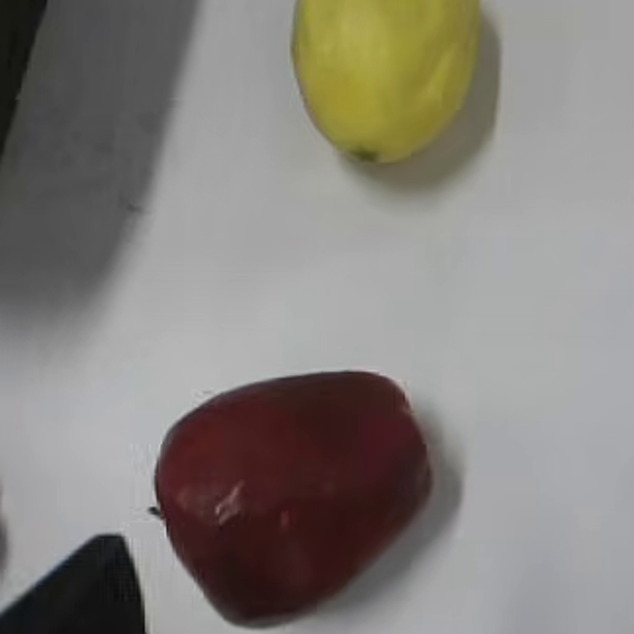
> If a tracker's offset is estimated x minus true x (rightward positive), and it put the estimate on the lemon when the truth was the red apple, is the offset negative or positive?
positive
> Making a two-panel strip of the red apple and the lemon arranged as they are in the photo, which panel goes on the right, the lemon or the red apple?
the lemon
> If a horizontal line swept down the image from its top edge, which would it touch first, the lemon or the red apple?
the lemon
